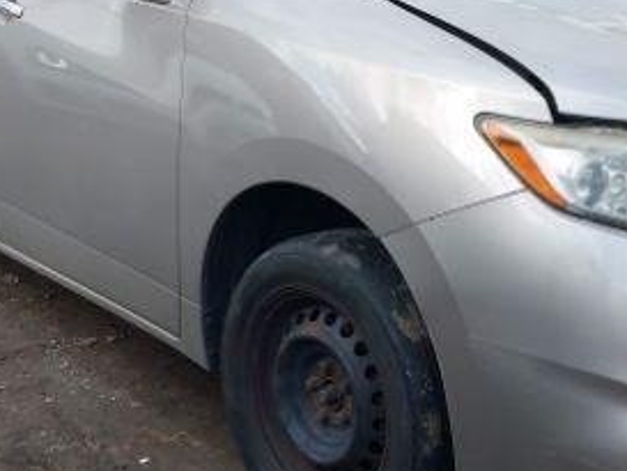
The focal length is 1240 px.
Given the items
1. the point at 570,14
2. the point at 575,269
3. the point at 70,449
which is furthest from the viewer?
the point at 70,449

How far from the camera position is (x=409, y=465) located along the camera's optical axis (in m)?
2.50

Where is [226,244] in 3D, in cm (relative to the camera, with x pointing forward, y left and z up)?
(303, 21, -2)

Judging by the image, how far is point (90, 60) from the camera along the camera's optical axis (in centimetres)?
336

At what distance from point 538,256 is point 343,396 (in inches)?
29.0

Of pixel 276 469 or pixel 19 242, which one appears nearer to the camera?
pixel 276 469

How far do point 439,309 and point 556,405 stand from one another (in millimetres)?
291

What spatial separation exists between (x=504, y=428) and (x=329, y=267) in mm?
521

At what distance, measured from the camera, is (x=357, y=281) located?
8.30 ft

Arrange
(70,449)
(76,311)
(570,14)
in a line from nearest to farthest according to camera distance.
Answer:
(570,14), (70,449), (76,311)

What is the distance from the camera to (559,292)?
2165 millimetres

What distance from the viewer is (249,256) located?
10.00 ft

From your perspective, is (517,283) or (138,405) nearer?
(517,283)

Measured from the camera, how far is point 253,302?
286cm

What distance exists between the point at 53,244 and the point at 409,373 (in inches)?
63.9

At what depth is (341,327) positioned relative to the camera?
8.80ft

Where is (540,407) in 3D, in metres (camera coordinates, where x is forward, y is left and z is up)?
(2.24, -0.41, -0.31)

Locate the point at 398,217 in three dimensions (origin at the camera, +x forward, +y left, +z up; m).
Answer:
(2.41, -0.17, 0.04)

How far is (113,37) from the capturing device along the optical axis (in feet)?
10.8

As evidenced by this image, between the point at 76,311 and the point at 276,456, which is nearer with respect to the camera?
the point at 276,456

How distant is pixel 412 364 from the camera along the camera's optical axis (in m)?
2.45

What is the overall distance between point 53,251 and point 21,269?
50.7 inches

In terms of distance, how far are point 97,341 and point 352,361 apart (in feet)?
5.88
